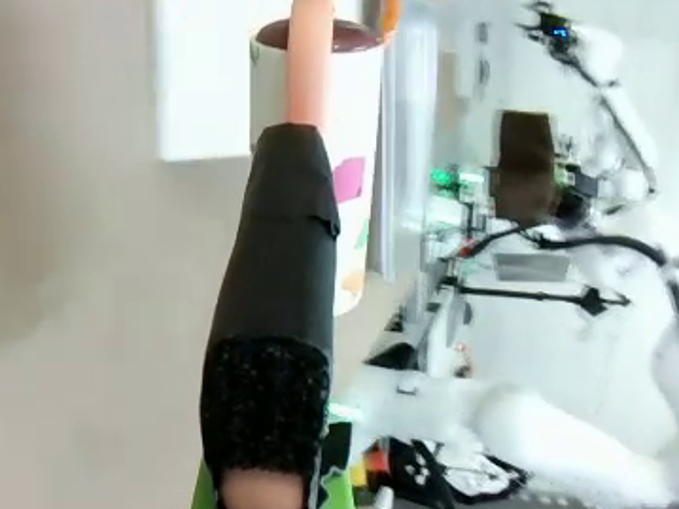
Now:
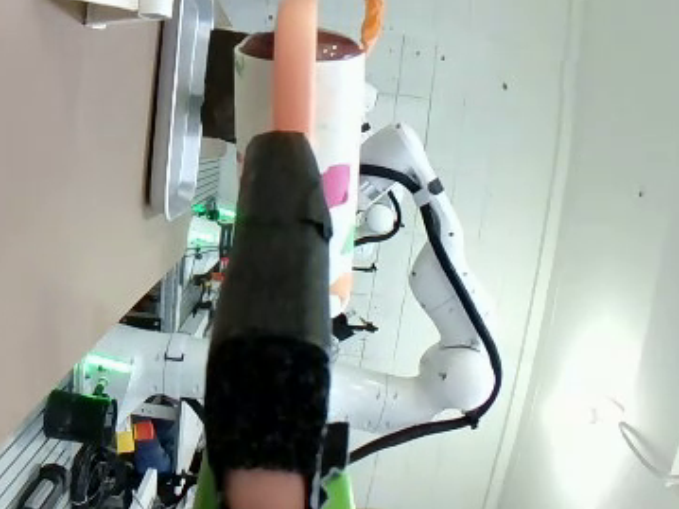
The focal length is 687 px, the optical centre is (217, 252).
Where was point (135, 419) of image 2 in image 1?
[366, 455]
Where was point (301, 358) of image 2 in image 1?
on the gripper
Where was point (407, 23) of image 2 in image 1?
out of view
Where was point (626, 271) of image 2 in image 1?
out of view
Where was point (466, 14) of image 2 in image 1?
out of view
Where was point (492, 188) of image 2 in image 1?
out of view
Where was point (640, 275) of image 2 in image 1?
out of view
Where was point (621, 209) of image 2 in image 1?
out of view
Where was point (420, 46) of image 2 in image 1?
out of view
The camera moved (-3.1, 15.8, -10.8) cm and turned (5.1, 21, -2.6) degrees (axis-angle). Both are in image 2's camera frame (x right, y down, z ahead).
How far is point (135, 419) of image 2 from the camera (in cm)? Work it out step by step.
Match in image 1: (366, 455)
Lens distortion: too large to triangulate
Depth ≈ 134.7 cm
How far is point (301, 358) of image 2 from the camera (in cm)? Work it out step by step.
Match in image 1: it moves with the camera, so can't triangulate
Depth ≈ 10.2 cm
